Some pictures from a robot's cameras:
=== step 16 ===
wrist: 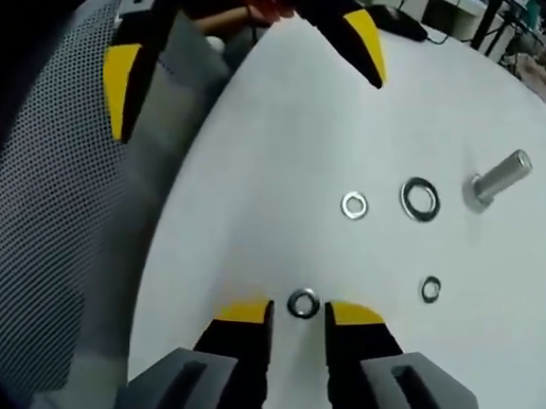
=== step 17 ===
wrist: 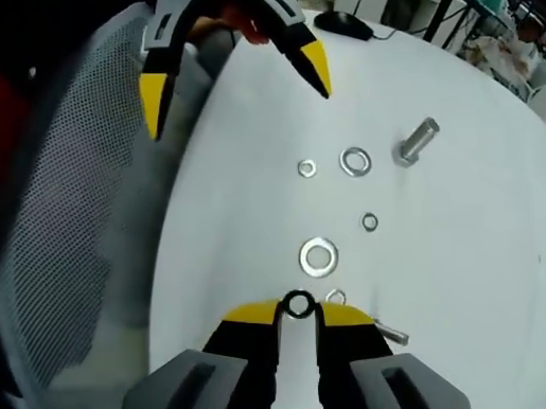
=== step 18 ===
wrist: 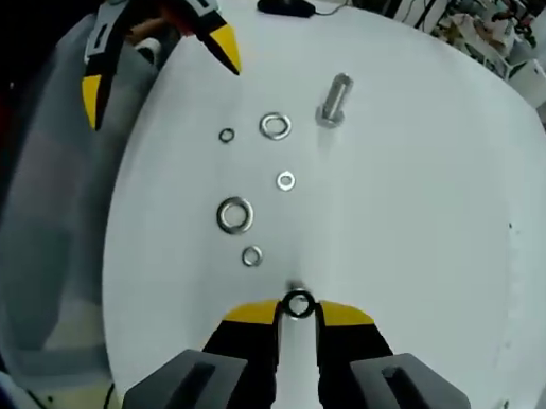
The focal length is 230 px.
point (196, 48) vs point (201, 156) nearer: Point (201, 156).
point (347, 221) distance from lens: 8.4 in.
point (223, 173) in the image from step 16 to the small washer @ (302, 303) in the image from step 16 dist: 4.2 in.
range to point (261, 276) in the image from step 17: 7.6 in.
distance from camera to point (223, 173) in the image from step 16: 6.4 in.
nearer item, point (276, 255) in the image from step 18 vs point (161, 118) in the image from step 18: Point (276, 255) in the image from step 18.
